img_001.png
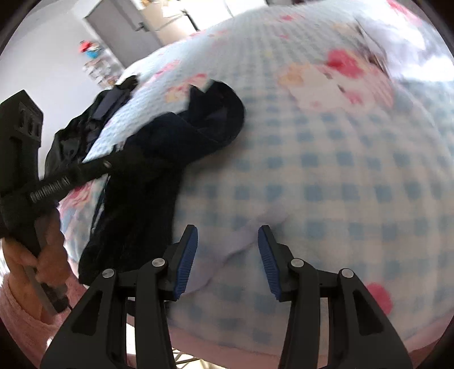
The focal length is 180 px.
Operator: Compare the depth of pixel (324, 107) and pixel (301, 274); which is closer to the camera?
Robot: Pixel (301, 274), it seems.
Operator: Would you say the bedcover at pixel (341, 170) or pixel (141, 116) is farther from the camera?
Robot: It would be pixel (141, 116).
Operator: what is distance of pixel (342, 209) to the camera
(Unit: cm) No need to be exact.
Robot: Somewhere near 10 centimetres.
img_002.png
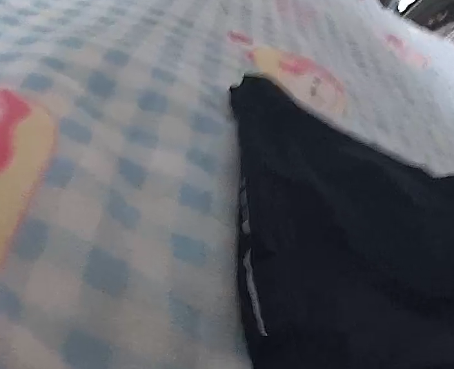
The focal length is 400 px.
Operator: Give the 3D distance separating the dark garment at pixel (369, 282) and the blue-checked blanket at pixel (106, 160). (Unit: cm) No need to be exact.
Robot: My estimate is 13 centimetres.
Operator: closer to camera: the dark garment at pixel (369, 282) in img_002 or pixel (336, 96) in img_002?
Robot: Going with the dark garment at pixel (369, 282) in img_002.
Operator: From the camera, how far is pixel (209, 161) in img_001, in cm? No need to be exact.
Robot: About 18 centimetres from the camera.
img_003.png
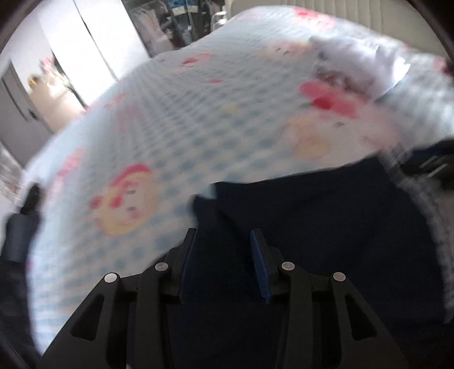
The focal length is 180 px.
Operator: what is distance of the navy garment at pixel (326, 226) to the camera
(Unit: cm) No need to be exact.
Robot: Estimated at 11 centimetres.
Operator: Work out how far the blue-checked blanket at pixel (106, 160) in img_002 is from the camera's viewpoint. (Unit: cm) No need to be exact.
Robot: Somewhere near 16 centimetres.
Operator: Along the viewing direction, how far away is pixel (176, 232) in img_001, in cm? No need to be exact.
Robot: I'd say 16 centimetres.
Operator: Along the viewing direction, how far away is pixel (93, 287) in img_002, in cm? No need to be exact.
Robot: The depth is 12 centimetres.
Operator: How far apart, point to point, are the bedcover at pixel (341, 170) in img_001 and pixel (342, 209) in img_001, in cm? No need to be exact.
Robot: Best guess: 3 centimetres.
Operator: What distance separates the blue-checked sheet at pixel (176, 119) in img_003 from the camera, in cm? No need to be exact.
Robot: Somewhere near 27 centimetres.
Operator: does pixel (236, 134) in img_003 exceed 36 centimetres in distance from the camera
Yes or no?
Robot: no
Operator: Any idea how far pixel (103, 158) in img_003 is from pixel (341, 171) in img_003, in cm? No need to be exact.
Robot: That's roughly 40 centimetres.
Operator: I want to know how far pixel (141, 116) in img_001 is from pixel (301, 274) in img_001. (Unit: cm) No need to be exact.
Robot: It's about 42 centimetres.
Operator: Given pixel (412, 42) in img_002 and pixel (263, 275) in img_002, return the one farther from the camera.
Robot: Pixel (412, 42) in img_002 is the farther one.
